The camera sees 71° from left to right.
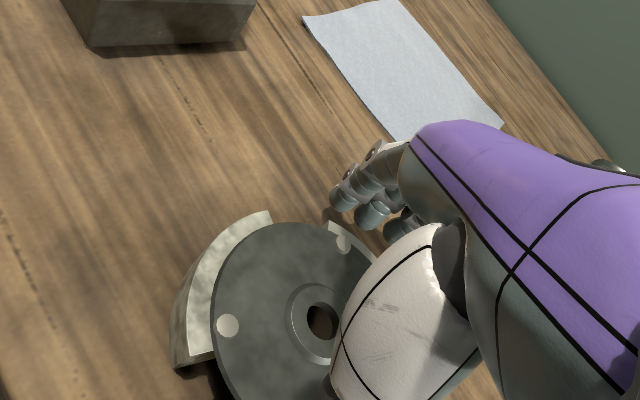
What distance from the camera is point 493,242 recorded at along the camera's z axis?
0.07 metres

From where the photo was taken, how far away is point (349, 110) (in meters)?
0.29

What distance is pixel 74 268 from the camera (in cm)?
15.6

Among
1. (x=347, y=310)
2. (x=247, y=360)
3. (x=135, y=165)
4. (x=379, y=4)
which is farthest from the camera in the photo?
(x=379, y=4)

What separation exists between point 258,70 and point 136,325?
0.16m

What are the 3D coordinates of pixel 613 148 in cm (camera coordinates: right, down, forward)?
(35.8, -6.3, 55.2)

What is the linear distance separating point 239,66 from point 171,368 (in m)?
0.17

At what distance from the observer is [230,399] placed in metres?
0.16

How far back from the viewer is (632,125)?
533mm

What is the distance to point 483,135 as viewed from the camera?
0.11 meters

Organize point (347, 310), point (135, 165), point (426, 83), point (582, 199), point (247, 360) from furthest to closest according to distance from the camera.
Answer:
point (426, 83), point (135, 165), point (247, 360), point (347, 310), point (582, 199)

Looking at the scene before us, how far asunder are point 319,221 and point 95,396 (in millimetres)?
125

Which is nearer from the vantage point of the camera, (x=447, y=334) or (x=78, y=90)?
(x=447, y=334)

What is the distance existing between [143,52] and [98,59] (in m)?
0.02

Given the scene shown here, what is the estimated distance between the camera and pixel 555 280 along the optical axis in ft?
0.20

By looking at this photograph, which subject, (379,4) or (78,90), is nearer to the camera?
(78,90)

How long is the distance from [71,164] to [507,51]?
51.0cm

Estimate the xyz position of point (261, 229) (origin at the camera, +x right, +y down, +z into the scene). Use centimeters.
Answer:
(-2.3, 1.2, 18.1)

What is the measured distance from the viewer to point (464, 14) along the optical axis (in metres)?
0.52

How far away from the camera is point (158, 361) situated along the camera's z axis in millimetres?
156

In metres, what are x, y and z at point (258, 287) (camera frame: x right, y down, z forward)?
(-0.023, 0.032, 0.167)

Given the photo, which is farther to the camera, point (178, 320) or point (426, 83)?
point (426, 83)

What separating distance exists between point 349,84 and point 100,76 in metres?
0.16
